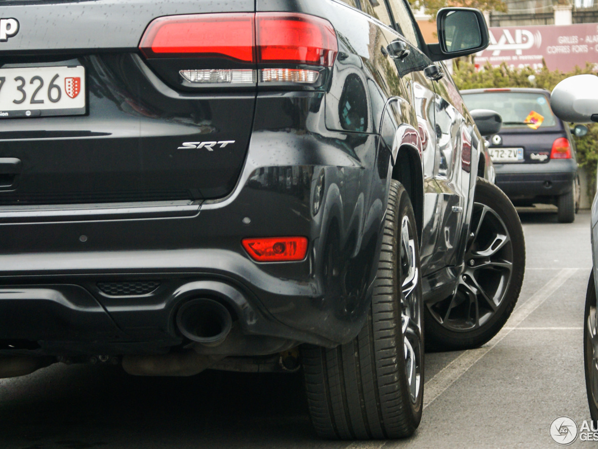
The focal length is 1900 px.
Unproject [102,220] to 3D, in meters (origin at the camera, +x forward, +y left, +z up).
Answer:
(4.85, 0.50, 0.01)

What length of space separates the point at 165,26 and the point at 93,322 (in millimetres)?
786

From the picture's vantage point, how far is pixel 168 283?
4.86 m

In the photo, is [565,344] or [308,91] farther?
[565,344]

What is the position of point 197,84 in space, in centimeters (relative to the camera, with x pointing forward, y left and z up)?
(488, 26, 36)

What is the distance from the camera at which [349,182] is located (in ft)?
16.8

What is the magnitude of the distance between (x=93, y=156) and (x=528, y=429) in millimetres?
2101

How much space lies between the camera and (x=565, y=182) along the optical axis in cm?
2411

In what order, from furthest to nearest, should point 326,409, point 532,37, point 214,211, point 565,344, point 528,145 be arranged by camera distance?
point 532,37, point 528,145, point 565,344, point 326,409, point 214,211

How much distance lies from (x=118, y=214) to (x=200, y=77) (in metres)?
0.41

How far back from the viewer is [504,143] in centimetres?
2376

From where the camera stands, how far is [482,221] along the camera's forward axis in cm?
954

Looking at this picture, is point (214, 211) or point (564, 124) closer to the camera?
point (214, 211)

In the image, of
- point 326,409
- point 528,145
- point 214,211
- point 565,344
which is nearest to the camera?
point 214,211

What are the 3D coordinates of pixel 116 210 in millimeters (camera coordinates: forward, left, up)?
(4856, 466, 36)

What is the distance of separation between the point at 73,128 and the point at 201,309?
1.89ft

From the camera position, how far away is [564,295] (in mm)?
12765

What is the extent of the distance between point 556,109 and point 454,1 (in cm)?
4859

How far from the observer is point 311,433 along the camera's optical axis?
6367 mm

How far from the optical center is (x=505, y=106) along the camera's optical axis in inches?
949

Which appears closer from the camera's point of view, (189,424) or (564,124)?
(189,424)

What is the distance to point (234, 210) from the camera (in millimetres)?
4820

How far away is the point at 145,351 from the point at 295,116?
803 millimetres
